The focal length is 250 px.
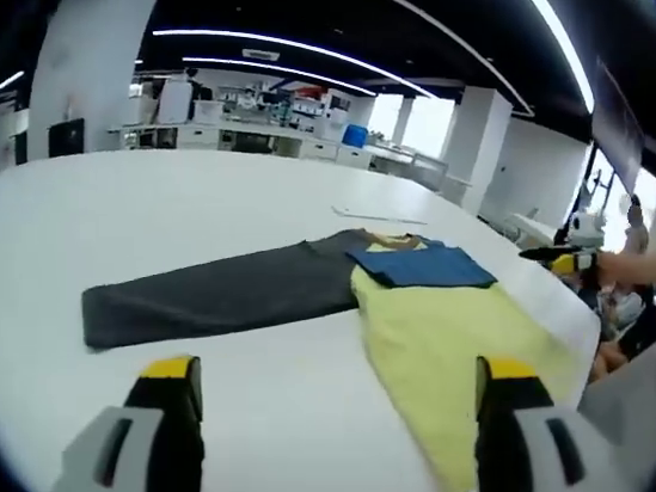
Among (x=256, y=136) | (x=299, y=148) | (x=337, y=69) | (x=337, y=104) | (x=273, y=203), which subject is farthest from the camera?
(x=337, y=69)

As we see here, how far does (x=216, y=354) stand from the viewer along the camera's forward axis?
18.9cm

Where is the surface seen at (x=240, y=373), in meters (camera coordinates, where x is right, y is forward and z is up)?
(-0.073, 0.181, -0.105)

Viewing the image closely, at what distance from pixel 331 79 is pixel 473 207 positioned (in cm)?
508.6

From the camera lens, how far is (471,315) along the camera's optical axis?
0.32m

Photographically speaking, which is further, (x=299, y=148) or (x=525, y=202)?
(x=525, y=202)

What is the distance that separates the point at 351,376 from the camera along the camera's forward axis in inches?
8.00

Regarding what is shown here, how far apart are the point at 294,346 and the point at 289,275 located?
11.2cm

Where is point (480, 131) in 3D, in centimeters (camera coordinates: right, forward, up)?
(274.6, 360.7, 209.6)

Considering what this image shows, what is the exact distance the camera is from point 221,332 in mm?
211

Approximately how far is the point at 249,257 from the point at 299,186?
15.64 inches

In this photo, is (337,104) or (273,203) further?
(337,104)

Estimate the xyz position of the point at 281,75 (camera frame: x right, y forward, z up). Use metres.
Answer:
(-1.339, 5.824, 4.789)

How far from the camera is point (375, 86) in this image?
627.0cm

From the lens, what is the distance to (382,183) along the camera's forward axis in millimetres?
1025

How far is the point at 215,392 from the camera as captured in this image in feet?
0.52

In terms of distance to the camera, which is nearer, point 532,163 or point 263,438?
point 263,438

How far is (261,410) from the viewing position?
0.16 m

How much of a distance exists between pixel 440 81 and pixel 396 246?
5.74 metres

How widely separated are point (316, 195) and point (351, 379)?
0.52m

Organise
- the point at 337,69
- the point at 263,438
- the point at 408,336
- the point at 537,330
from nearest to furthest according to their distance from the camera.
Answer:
the point at 263,438 → the point at 408,336 → the point at 537,330 → the point at 337,69

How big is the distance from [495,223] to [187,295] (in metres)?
5.68

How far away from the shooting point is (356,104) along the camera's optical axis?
668.9 centimetres
